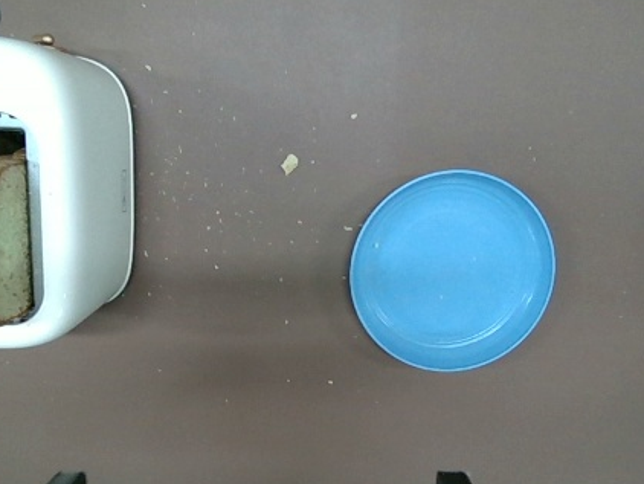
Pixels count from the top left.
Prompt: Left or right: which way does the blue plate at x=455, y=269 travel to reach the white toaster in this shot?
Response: left

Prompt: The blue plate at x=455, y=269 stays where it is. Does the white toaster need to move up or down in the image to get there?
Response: down

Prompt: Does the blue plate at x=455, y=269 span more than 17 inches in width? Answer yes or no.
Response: No

